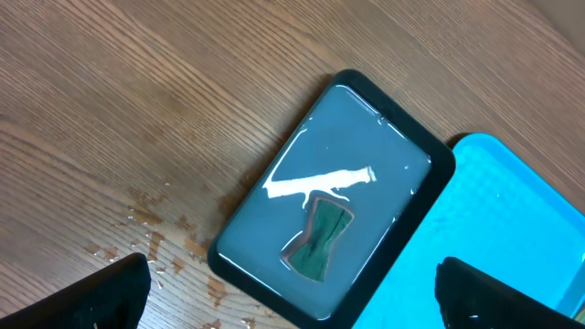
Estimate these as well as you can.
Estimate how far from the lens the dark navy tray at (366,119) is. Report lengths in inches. 14.6
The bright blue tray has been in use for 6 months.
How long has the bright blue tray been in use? The bright blue tray has been in use for 6 months.
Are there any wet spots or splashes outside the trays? Yes, there are some.
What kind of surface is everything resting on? Everything is resting on a brown surface with a wood grain.
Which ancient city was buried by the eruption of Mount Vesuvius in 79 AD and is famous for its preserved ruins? Pompeii
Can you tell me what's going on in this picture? A dark tray with a shiny, wet-looking interior holds a green hourglass-shaped piece, with a bright blue tray beside it and two black gripper fingers at the bottom edge.
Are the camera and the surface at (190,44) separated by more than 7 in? yep
